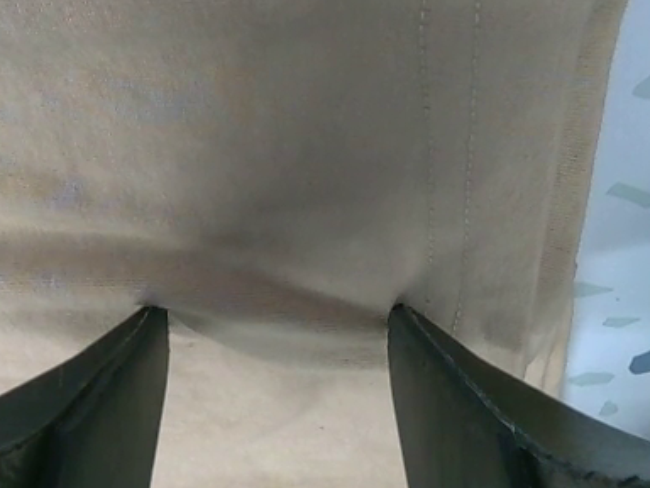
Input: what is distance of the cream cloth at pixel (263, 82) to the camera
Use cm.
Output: 10.6
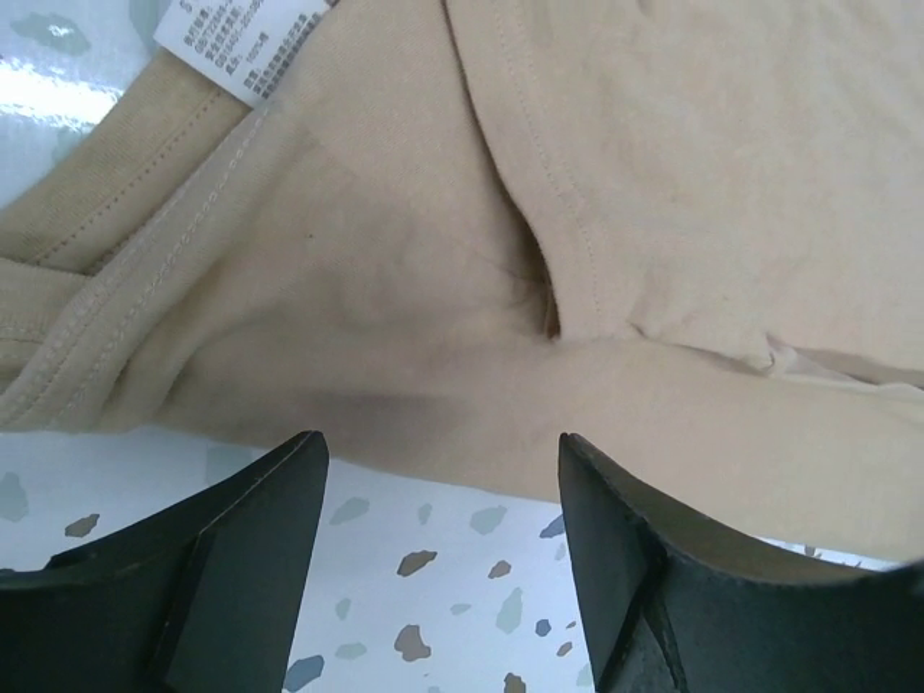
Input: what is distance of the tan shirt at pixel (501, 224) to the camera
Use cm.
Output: 18.6
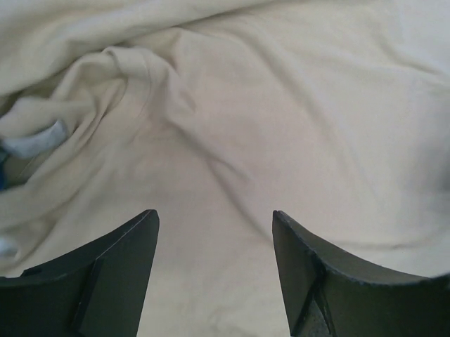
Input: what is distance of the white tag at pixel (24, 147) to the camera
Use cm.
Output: 17.2
